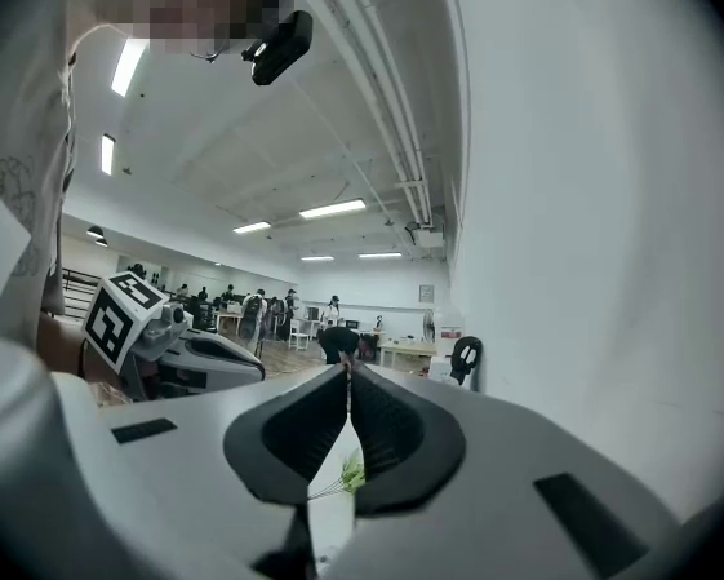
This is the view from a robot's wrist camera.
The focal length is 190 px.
Input: Does pixel (x=203, y=125) or pixel (x=518, y=266) sit farther from the camera?
Output: Pixel (x=203, y=125)
Input: Does pixel (x=354, y=101) or pixel (x=479, y=153) sit farther from the camera?
Output: Pixel (x=354, y=101)
Input: Does pixel (x=241, y=109) or pixel (x=230, y=203) sit farther from the camera?
Output: Pixel (x=230, y=203)
Input: what is distance of pixel (x=469, y=200) to the camera
In meters, please.
Output: 1.26 meters
Input: how far pixel (x=241, y=109) from pixel (x=354, y=101)
In meters, please.
Output: 1.54 meters
